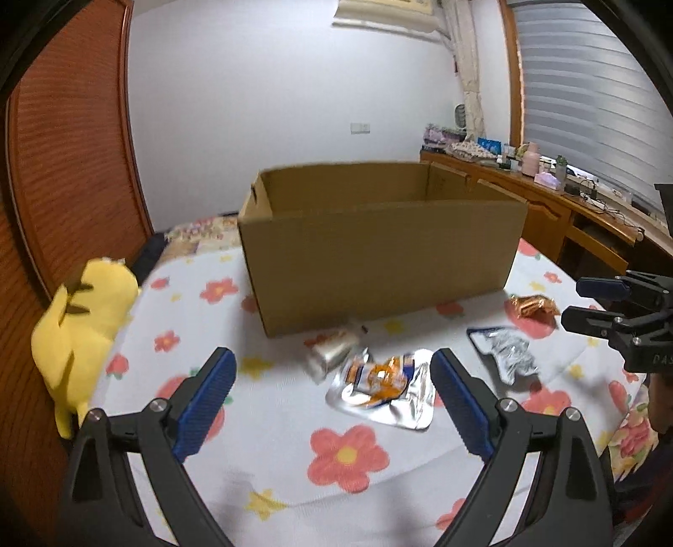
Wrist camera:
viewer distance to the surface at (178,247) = 3.1 feet
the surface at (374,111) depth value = 6.0 feet
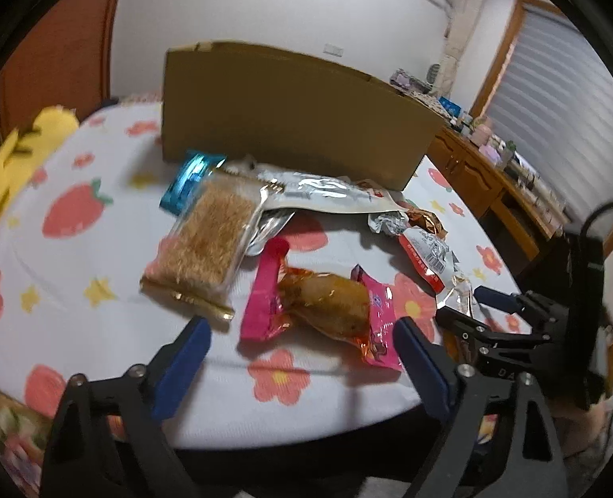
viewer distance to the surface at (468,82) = 4.5 feet
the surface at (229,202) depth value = 0.5 feet
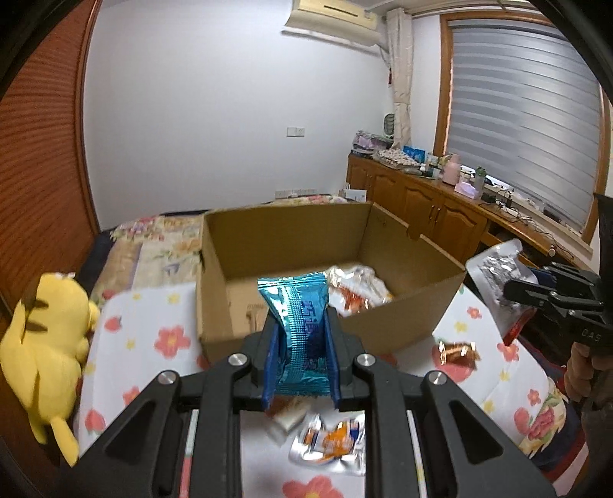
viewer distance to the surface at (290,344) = 0.3 feet
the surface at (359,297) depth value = 1.2 feet
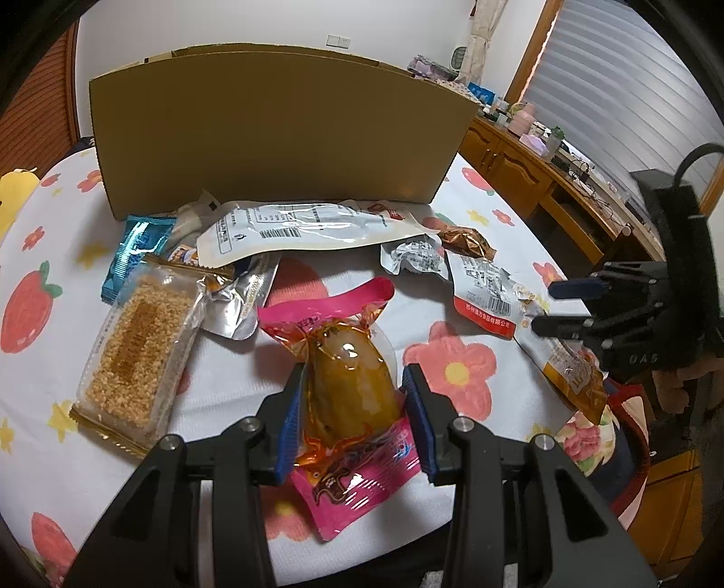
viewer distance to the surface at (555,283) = 0.7 feet
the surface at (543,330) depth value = 0.6 feet
